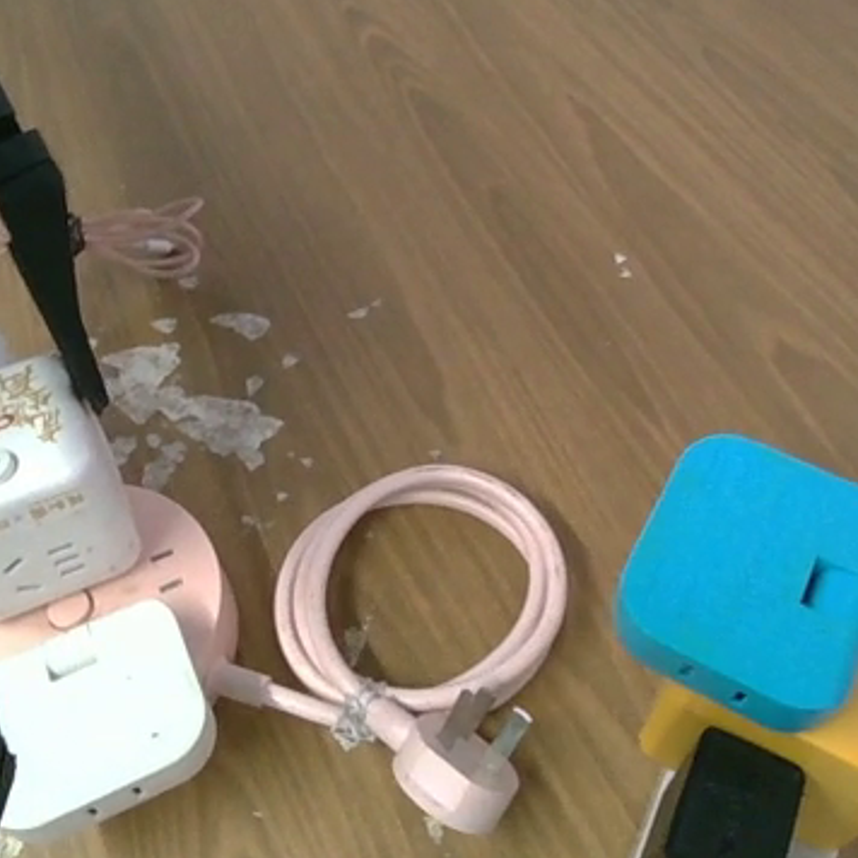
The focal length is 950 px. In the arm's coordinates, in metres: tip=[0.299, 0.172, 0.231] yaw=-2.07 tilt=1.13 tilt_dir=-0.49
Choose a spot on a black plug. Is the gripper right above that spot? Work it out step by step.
Black plug: pixel (736, 813)
Spot straight below the gripper: below the picture
Gap right in the picture: about 0.065 m
Gap up in the picture: about 0.024 m
Picture right, in the arm's axes = (cos(yaw), sin(yaw)) = (cos(-2.07), sin(-2.07)) = (-0.479, -0.878)
Picture up, in the arm's axes = (-sin(yaw), cos(yaw)) = (0.878, -0.479)
Move = gap right * picture right + gap up * picture up = 0.065 * (-0.479, -0.878) + 0.024 * (0.878, -0.479) = (-0.010, -0.069) m
New position = tip + move = (0.299, 0.172) + (-0.010, -0.069) = (0.289, 0.103) m
Distance to move = sqrt((-0.010)^2 + (-0.069)^2) = 0.070 m
Lined up (within 0.02 m)? 0.070 >= 0.02, so no
